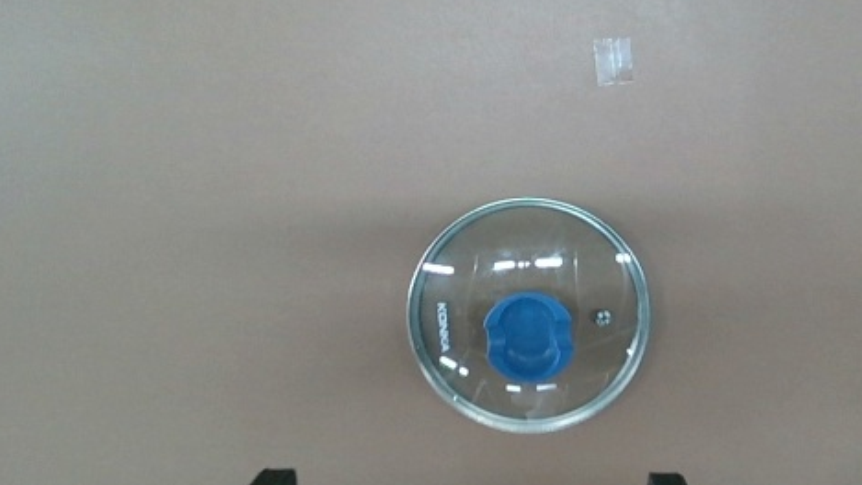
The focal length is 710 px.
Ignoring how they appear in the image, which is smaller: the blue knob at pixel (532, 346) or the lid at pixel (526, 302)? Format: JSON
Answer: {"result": "blue knob"}
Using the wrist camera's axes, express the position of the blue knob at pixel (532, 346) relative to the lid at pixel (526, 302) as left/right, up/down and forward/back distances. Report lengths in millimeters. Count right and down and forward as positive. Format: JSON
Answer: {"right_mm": 4, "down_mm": 29, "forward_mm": 5}
